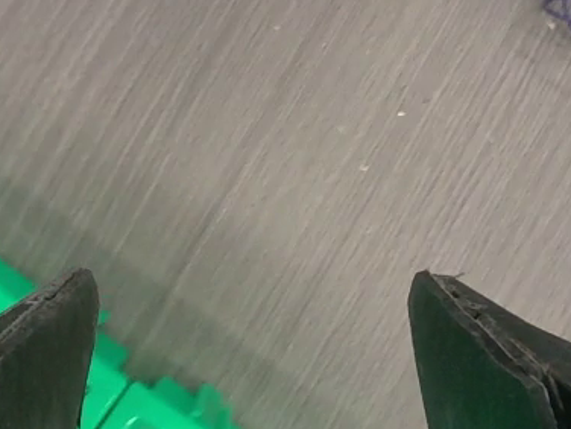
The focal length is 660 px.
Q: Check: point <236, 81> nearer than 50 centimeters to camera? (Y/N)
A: Y
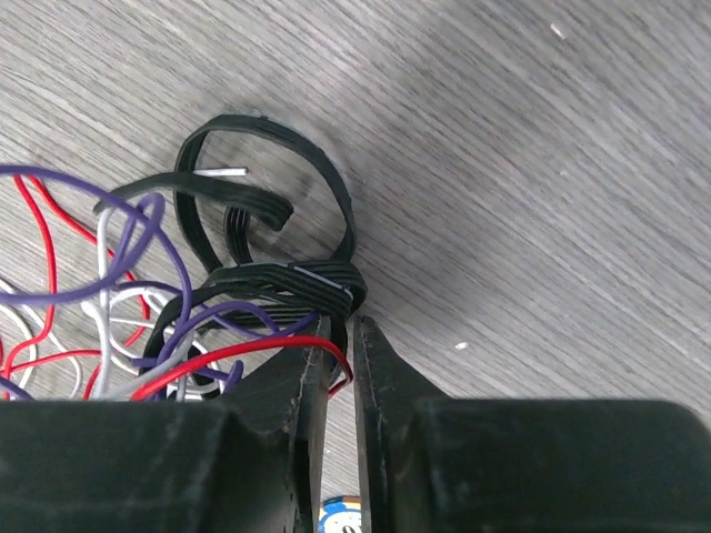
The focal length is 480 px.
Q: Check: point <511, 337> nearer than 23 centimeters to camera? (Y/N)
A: Y
